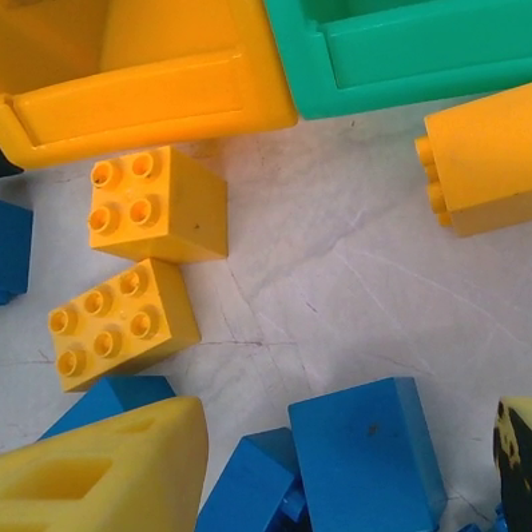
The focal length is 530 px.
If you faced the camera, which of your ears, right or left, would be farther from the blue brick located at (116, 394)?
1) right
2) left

2

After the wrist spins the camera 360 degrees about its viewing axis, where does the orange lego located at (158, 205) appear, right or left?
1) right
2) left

2

